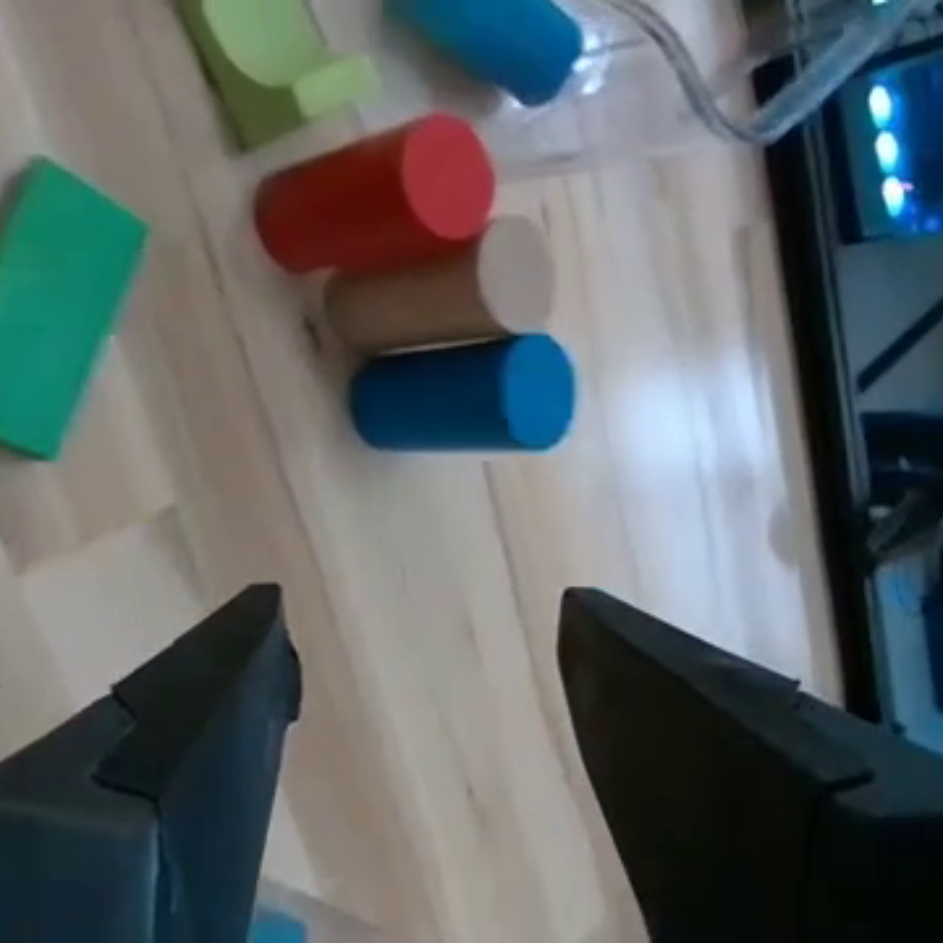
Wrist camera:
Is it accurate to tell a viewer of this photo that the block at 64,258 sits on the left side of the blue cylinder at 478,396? Yes
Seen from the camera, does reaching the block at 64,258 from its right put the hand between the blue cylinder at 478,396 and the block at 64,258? Yes
